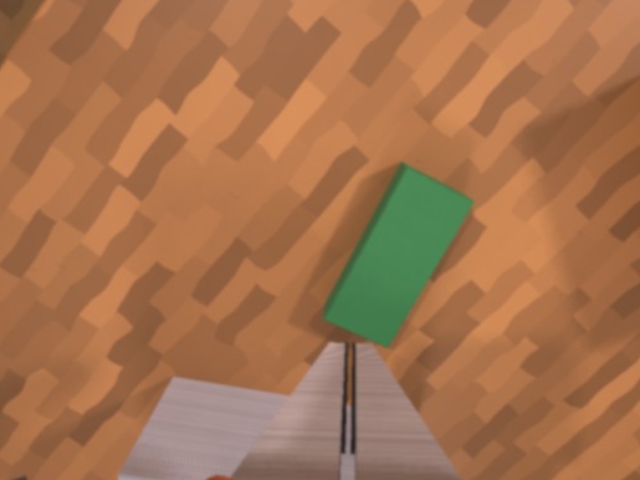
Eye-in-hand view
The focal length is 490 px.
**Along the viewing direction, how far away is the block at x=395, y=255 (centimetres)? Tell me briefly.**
I'd estimate 21.5 cm.

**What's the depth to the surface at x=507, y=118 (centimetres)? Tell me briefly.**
That's 21.3 cm.

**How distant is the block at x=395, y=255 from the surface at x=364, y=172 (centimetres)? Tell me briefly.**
About 4.1 cm.

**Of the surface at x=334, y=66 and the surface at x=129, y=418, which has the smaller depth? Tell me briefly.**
The surface at x=334, y=66 is the nearer one.

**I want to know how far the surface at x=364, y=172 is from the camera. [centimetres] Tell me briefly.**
I'd estimate 22.2 cm.

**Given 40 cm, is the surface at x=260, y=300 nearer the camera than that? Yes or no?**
Yes.

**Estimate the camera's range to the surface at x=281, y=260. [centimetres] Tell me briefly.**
Somewhere near 23.6 cm.

